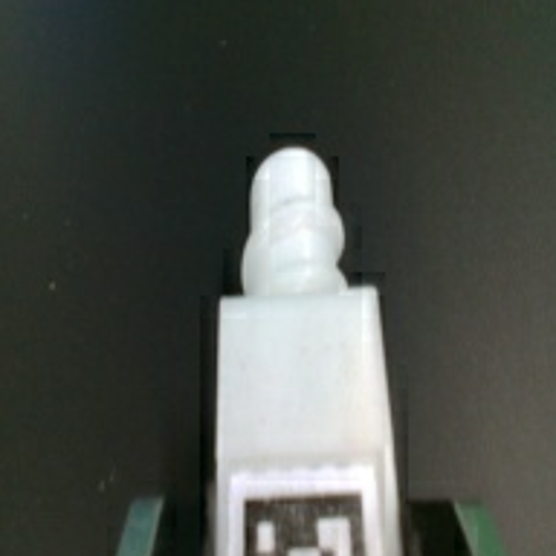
Q1. Measure how much further back the surface at x=123, y=238 is relative to the leg seen at x=302, y=377. Reply in plain English.
A1. The surface at x=123, y=238 is farther from the camera than the leg seen at x=302, y=377 by 5.8 centimetres.

Q2. Measure how much further back the surface at x=41, y=24 is relative to the surface at x=421, y=438. Reply in plain English.
A2. The surface at x=41, y=24 is farther from the camera than the surface at x=421, y=438 by 4.7 centimetres.

Q3. Measure how much further back the surface at x=458, y=401 is relative to the surface at x=282, y=247. Reply in plain English.
A3. The surface at x=458, y=401 is farther from the camera than the surface at x=282, y=247 by 2.8 centimetres.

Q4. Looking at this photo, what's the depth of the surface at x=348, y=273? Reply in plain English.
A4. Measured from the camera, the surface at x=348, y=273 is 12.3 centimetres away.

